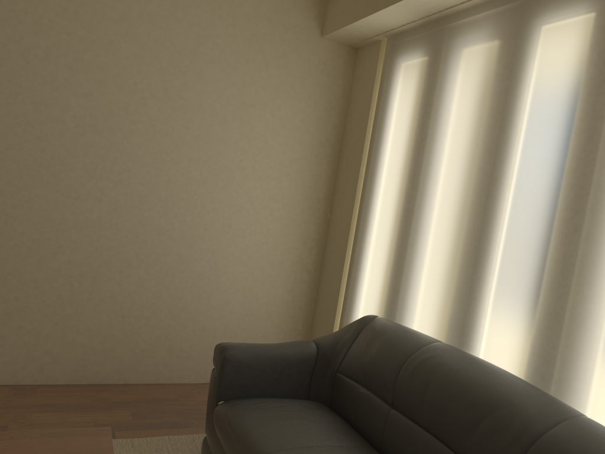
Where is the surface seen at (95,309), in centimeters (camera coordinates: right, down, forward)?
(-136, 54, 343)

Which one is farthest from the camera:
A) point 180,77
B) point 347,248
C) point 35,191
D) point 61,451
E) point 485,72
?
point 347,248

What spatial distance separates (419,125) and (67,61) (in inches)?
84.8

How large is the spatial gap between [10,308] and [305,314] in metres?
2.01

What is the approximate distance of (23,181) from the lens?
317 cm

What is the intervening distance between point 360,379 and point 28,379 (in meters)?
2.18

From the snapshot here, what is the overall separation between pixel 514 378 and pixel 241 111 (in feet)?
8.14

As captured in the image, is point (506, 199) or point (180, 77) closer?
point (506, 199)

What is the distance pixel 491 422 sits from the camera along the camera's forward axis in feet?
5.97

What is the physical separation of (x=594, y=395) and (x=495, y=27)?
1.74m

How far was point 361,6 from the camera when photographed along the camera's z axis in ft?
10.8

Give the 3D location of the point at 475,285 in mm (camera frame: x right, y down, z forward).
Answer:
(829, 282, 2512)

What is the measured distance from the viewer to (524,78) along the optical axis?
7.80 ft

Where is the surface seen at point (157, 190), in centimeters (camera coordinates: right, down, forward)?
(-97, -24, 349)

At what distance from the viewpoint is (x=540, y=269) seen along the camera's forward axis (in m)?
2.18

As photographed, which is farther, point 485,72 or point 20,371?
point 20,371

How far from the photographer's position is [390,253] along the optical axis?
10.5ft

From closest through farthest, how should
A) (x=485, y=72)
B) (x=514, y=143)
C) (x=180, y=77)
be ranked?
1. (x=514, y=143)
2. (x=485, y=72)
3. (x=180, y=77)

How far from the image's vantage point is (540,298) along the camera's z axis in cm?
216

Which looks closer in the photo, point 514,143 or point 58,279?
point 514,143

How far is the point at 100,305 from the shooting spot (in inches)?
135

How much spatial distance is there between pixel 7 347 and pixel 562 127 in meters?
3.31

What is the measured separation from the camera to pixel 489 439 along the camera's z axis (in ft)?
5.89
